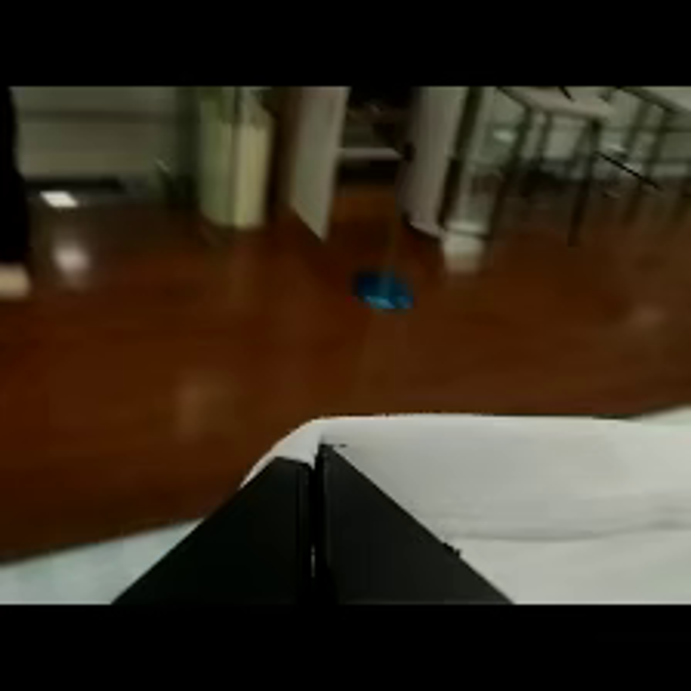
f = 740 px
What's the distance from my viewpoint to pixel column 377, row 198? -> Approximately 5.6 feet.
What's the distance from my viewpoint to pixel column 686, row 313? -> Approximately 5.1 feet.
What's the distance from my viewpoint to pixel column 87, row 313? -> Approximately 3.7 feet.
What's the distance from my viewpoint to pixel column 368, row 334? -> Approximately 4.1 feet.
